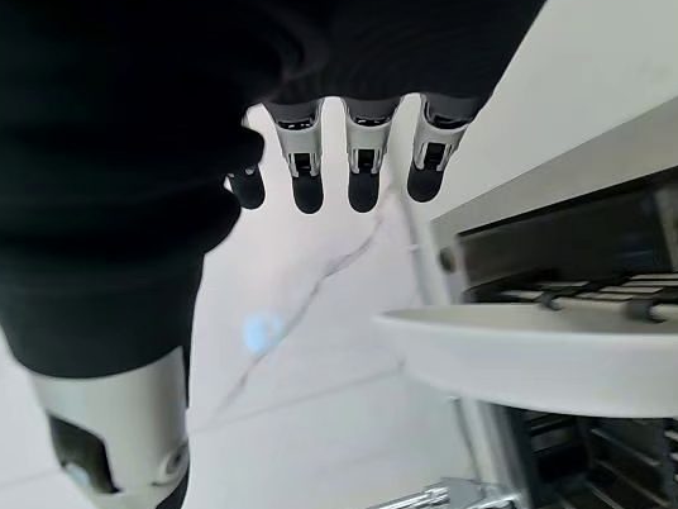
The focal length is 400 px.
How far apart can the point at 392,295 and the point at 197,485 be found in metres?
0.379

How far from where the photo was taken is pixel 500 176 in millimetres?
323

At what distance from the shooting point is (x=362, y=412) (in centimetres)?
55.3

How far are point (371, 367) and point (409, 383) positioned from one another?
0.057 m

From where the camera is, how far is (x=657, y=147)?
0.170 meters

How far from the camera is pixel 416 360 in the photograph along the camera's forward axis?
0.688 feet

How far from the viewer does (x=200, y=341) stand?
540 millimetres

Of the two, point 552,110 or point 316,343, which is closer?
point 552,110

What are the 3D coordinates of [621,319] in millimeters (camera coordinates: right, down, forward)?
(115, 27, 165)

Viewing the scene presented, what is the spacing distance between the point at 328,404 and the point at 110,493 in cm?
50.6

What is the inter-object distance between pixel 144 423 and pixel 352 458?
0.553 m

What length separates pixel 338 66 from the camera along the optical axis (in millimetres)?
78

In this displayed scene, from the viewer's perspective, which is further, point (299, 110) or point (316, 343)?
point (316, 343)

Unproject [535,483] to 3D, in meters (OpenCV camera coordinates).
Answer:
(0.185, 0.215, 0.375)

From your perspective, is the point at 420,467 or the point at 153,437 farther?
the point at 420,467

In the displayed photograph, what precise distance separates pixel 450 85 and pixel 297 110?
50mm

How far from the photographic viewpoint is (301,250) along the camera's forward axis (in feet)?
1.768

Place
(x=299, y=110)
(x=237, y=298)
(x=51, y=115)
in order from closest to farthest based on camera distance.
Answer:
(x=51, y=115), (x=299, y=110), (x=237, y=298)

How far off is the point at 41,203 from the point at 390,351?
534mm

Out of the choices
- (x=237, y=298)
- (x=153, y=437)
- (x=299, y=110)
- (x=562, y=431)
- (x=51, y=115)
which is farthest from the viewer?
(x=237, y=298)

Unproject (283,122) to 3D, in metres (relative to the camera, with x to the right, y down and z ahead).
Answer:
(-0.018, -0.043, 0.130)

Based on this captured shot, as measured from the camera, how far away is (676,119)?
0.159 meters

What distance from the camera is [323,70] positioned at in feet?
0.255
